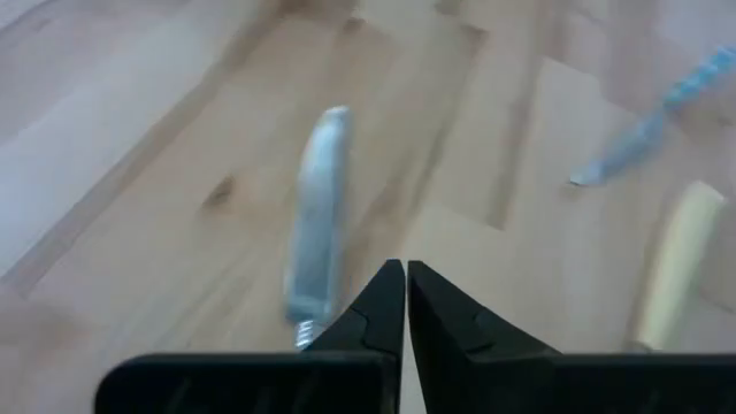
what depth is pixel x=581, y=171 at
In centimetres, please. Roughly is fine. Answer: 21 centimetres
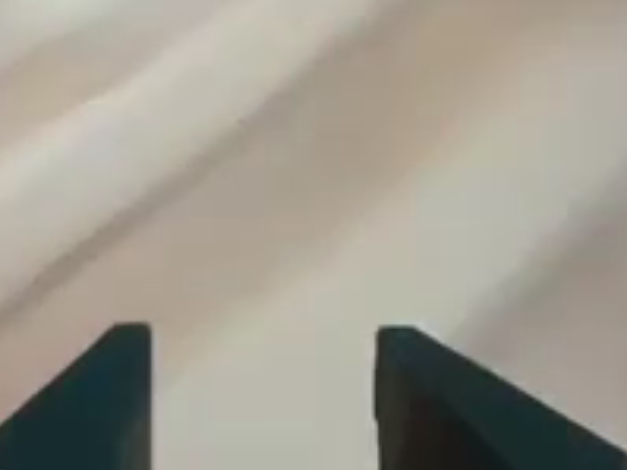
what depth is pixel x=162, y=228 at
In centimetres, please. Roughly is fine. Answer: 31 centimetres
